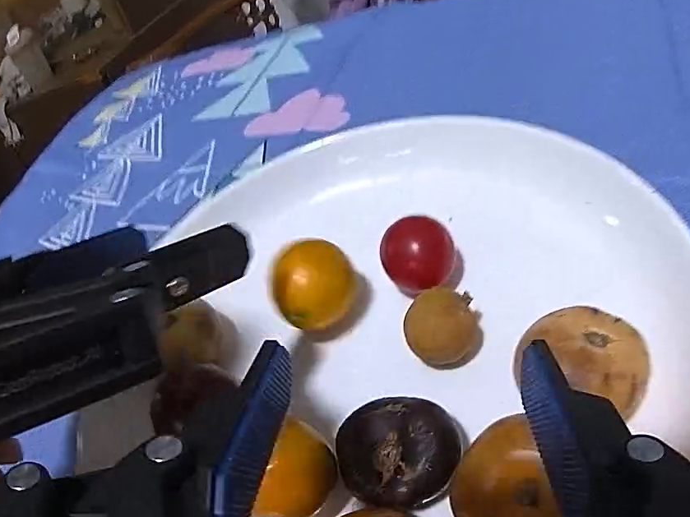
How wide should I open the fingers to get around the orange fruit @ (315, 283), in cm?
The orange fruit @ (315, 283): about 3.5 centimetres.
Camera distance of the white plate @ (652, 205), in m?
The depth is 0.181 metres.
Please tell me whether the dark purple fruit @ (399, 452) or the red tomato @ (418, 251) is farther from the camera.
That's the red tomato.
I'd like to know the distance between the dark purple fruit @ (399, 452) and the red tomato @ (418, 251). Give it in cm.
Just about 8.1 centimetres.
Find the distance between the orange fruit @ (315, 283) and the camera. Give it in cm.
Close to 19.1 centimetres.
